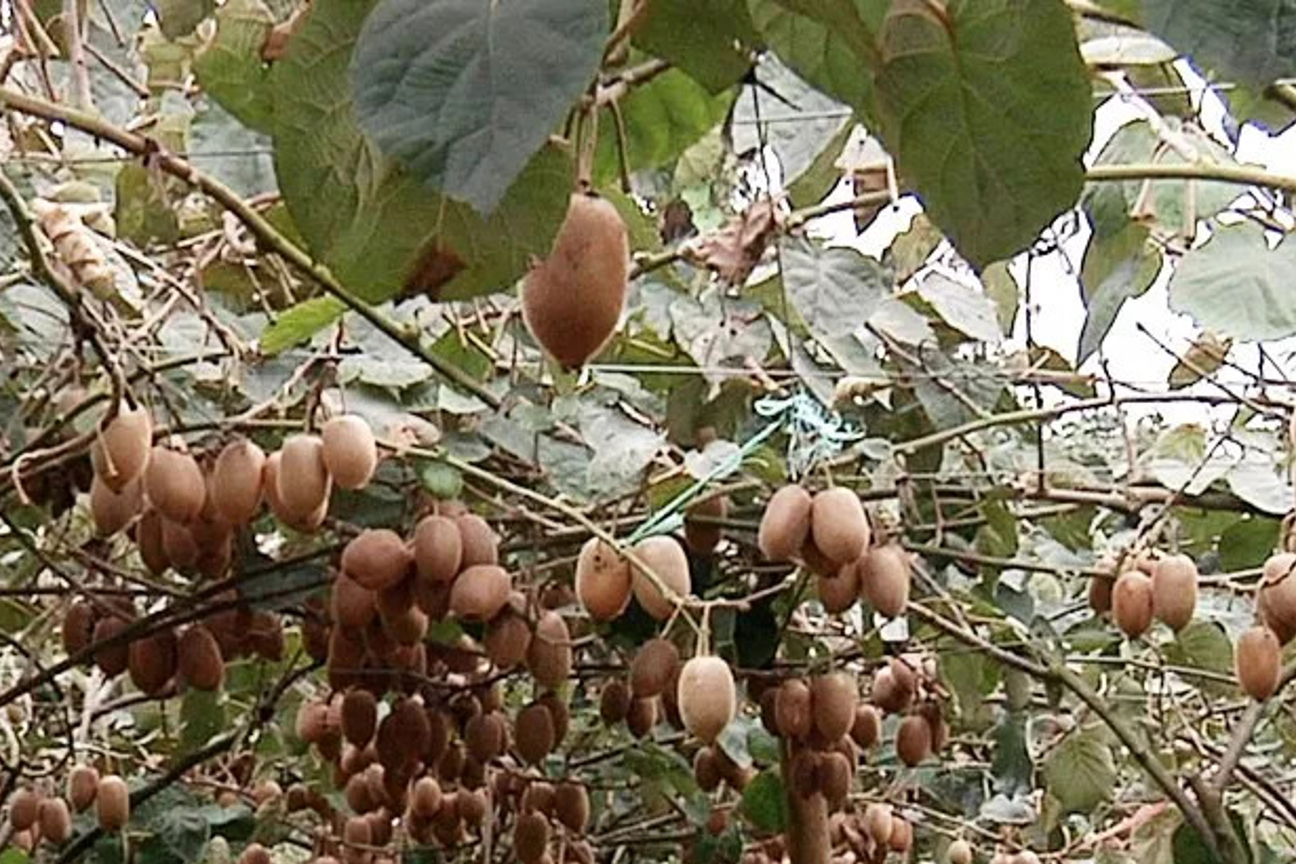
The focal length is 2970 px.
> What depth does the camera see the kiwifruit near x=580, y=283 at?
1350 mm
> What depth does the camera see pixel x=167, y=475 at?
1926 mm
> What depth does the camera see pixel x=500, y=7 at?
1081 mm
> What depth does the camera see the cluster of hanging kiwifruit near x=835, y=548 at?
1965 mm
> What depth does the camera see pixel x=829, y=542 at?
1966 mm
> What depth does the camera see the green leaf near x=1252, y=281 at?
1680 mm
